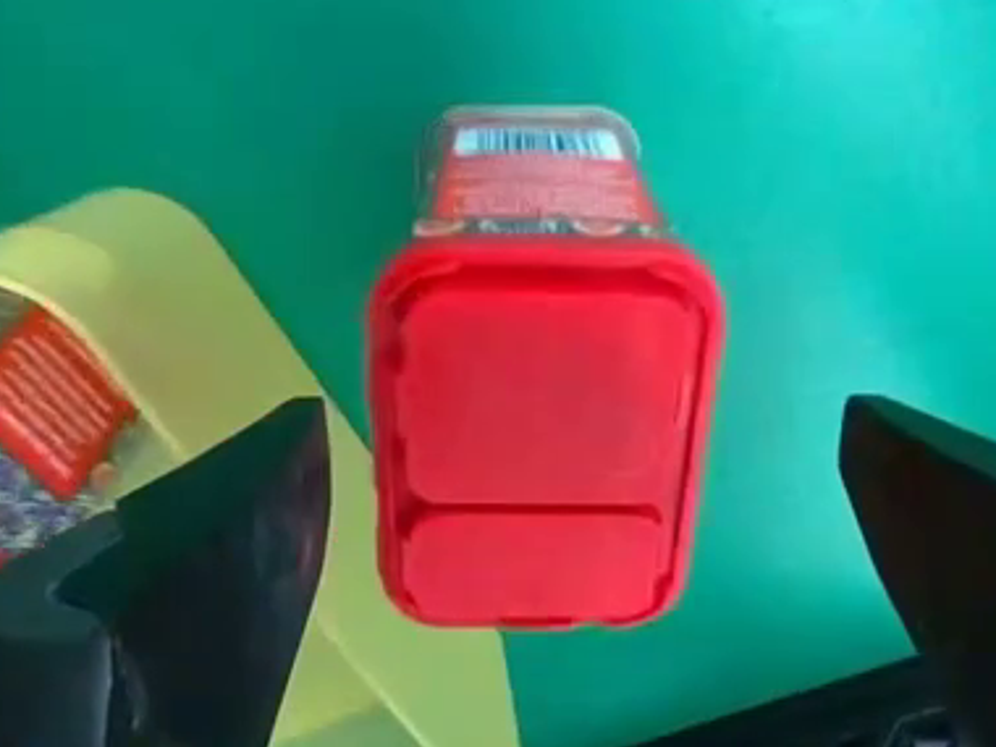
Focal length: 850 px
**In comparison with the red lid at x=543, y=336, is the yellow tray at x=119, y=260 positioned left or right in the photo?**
left

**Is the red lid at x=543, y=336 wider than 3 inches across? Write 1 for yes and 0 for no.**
0

